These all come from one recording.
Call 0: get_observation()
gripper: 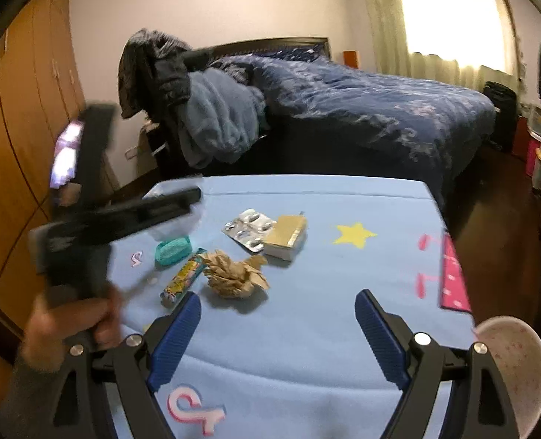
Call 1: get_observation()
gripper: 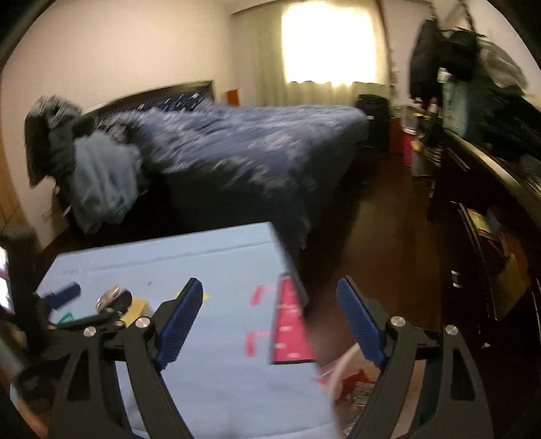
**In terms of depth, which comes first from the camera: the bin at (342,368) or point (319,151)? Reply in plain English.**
Looking at the bin at (342,368) and point (319,151), the camera sits closer to the bin at (342,368).

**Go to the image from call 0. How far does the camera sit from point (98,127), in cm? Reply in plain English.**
Point (98,127) appears at a camera distance of 11.1 cm.

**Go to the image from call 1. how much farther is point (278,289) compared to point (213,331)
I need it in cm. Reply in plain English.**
The difference in camera distance, point (278,289) minus point (213,331), is 4.5 cm.

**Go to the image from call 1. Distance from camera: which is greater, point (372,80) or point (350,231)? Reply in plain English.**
Of the two, point (372,80) and point (350,231), the farther is point (372,80).

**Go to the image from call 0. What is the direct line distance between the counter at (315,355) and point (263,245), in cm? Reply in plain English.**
A straight line from the counter at (315,355) to point (263,245) would be 14.3 cm long.

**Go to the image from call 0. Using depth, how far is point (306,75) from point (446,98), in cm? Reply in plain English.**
The distance separating point (306,75) and point (446,98) is roughly 54.6 cm.

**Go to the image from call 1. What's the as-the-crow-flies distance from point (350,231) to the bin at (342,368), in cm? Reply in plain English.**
The distance from point (350,231) to the bin at (342,368) is 98.7 cm.

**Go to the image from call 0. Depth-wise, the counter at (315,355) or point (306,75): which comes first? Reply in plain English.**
Comparing how far the counter at (315,355) and point (306,75) are from the camera, the nearer is the counter at (315,355).

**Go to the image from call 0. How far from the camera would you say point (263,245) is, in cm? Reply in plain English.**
Point (263,245) sits 26.8 cm from the camera.

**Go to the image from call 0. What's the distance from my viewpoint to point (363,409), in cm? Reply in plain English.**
The picture puts point (363,409) at a depth of 11.0 cm.

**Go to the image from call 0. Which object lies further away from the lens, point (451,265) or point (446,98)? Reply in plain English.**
In terms of distance to the camera, between point (451,265) and point (446,98) the larger belongs to point (446,98).

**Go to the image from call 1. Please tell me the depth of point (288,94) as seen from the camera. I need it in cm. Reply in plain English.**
Along the camera's viewing axis, point (288,94) is 275.4 cm out.

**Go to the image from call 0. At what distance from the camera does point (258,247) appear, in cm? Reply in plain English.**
The estimated depth of point (258,247) from the camera is 26.6 cm.

